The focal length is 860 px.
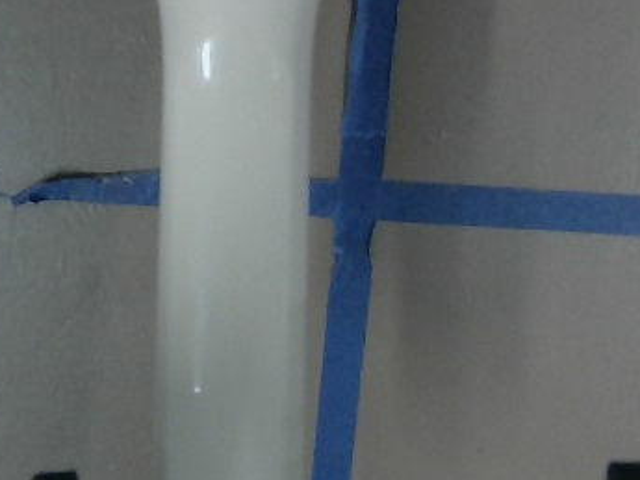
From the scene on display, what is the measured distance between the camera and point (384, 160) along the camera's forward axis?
0.638 ft

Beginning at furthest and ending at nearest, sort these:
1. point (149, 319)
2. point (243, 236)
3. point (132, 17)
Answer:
point (149, 319) > point (132, 17) > point (243, 236)

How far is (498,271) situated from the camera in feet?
0.676

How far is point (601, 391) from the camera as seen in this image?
0.219 meters

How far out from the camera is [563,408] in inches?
8.69

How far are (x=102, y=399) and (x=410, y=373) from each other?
76mm

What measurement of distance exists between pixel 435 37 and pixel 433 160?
2.8 cm

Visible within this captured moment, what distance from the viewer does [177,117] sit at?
0.426ft

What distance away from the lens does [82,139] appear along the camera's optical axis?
19.0 cm

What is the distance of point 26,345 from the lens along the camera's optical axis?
0.208 meters

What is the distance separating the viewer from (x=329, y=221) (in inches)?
7.85

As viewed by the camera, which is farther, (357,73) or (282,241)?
(357,73)

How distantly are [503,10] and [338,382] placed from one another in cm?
9.6

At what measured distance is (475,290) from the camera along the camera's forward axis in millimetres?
208

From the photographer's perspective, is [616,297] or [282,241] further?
[616,297]

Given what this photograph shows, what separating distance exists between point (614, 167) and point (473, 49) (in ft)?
0.142

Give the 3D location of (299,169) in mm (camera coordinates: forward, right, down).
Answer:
(132, -3, -11)

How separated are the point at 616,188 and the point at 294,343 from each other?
0.102 meters

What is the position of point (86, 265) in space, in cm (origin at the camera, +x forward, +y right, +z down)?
(20.1, -5.5, 0.6)

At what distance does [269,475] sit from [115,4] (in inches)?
4.11

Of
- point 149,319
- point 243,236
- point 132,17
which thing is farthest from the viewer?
point 149,319

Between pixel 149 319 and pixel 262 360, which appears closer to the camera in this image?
pixel 262 360

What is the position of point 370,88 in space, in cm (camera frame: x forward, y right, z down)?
(18.8, 1.1, -3.3)
